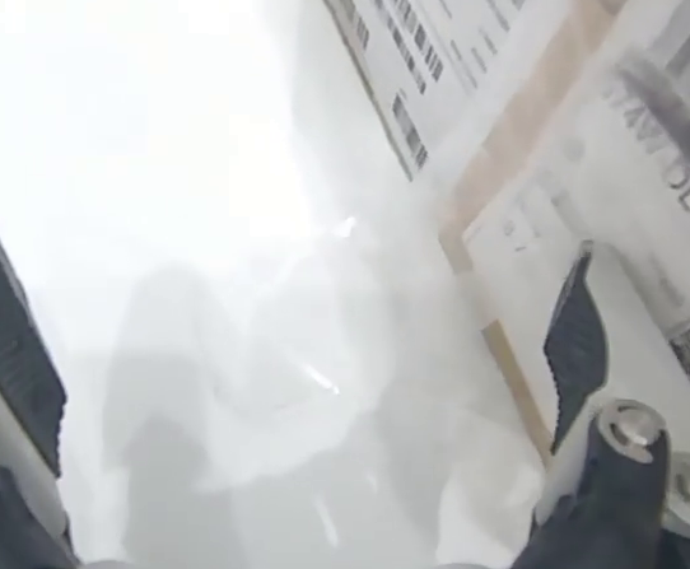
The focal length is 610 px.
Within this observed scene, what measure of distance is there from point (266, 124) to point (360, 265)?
5.9cm

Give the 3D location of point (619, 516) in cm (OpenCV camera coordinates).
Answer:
(3.3, 2.8, 7.9)

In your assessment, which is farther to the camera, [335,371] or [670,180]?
[335,371]

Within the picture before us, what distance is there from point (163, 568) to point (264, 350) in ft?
0.200

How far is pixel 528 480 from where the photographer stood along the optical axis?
0.571 feet

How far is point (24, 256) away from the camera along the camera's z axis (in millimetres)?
177

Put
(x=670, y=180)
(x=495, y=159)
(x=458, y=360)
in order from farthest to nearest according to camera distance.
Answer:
(x=458, y=360), (x=495, y=159), (x=670, y=180)

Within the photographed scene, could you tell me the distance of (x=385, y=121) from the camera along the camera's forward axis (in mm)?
207

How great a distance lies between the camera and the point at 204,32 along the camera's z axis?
0.212 meters

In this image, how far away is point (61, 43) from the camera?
0.668ft

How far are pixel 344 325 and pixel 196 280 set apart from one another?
46 mm

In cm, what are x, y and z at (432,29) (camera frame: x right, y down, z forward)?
(2.3, -6.6, 15.6)

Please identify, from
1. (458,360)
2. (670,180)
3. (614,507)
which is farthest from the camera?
(458,360)

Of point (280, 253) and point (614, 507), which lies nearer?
point (614, 507)

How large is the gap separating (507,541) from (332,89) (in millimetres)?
148

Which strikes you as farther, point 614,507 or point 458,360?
point 458,360

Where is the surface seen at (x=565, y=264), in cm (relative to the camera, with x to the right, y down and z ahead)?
(4.8, -0.5, 13.8)

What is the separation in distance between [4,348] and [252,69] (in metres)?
0.146

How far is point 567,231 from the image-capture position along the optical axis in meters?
0.134

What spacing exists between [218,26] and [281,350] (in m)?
0.124

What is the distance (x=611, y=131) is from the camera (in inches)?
4.42

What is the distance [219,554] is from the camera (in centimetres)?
15.9

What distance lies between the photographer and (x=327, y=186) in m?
0.197
